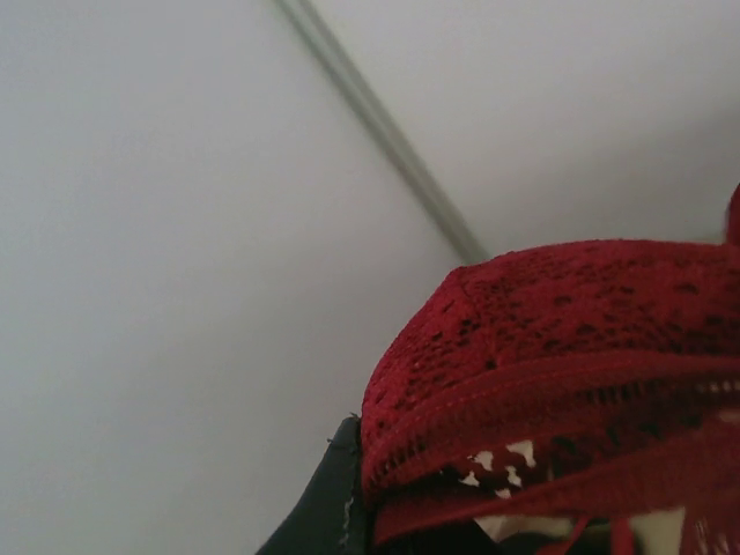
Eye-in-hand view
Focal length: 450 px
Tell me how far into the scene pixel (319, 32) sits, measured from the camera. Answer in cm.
approximately 48.5 cm
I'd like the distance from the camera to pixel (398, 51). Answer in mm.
approximately 488 mm
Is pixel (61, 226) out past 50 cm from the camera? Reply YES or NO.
NO
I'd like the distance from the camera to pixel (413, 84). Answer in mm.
approximately 512 mm
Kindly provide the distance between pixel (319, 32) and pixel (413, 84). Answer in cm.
approximately 11.6 cm
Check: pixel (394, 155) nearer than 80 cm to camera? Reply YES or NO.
YES
